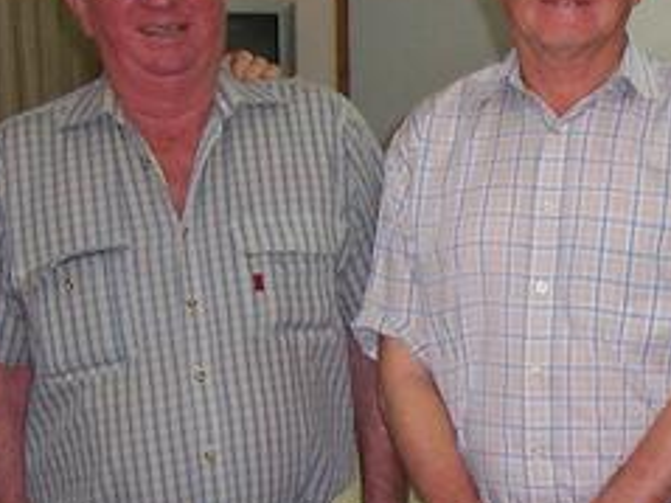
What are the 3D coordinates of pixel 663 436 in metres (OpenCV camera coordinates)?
(0.36, 0.20, 1.79)

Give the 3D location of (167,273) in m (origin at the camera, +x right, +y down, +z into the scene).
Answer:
(-0.21, 0.03, 2.10)

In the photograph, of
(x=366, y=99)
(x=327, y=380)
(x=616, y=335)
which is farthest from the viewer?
(x=366, y=99)

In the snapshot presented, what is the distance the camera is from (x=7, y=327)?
85.5 inches

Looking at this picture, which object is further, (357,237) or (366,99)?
(366,99)

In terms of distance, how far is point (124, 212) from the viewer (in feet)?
7.00

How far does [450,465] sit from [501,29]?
5.30 m

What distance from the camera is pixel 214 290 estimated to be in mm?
2096

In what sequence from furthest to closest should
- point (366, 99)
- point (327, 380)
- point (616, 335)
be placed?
1. point (366, 99)
2. point (327, 380)
3. point (616, 335)

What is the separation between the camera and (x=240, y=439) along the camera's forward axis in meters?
2.08

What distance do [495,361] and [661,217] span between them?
25 centimetres

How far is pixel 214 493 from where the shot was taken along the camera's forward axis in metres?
2.07

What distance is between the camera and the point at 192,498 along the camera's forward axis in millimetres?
2073

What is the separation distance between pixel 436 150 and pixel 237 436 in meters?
0.44

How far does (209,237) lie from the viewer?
2113 millimetres

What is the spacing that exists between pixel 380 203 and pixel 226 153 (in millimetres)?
212

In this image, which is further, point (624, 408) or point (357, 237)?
point (357, 237)

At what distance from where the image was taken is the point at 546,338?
1.84 m

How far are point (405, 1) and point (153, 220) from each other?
203 inches

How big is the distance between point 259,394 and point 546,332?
42 centimetres

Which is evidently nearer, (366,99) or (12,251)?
(12,251)

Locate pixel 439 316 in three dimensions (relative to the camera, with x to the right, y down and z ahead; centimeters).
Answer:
(12, 8, 194)

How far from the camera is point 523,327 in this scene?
6.09ft
